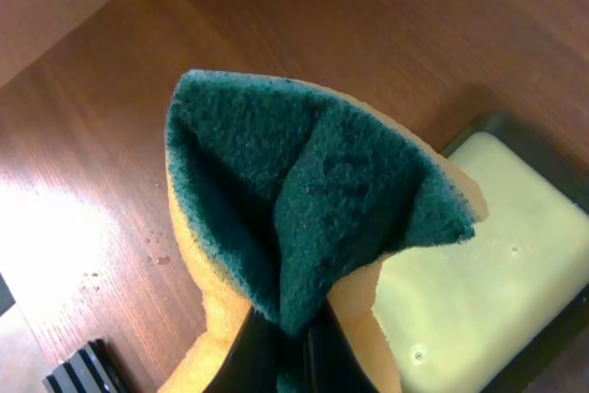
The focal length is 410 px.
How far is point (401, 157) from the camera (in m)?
0.087
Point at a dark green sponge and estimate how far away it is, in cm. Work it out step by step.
Position in the image: (312, 193)
Opposite edges: (194, 230), (383, 124)
Apparent span = sqrt((383 - 194)**2 + (230 - 124)**2) = 217 px
True span ~ 4.6 cm
Distance from the camera = focal length * true span / apparent span = 410 * 4.6 / 217 = 8.7 cm
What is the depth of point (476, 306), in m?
0.383
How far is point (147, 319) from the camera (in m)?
0.427
